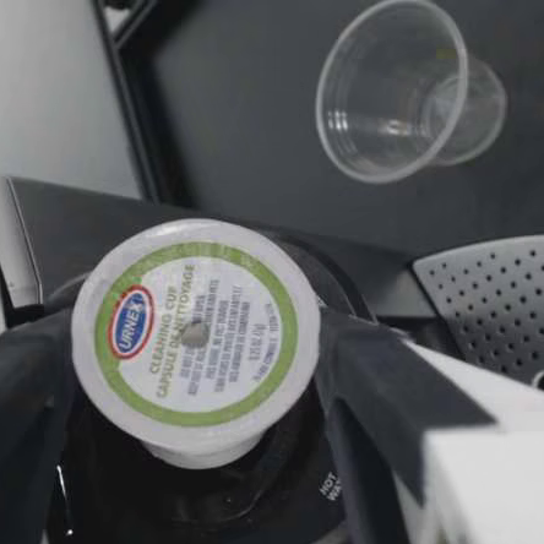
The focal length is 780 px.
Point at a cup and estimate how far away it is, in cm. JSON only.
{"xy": [408, 103], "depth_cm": 44.7}
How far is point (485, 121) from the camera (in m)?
0.41
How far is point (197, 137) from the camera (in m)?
0.60
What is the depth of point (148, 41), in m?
0.64
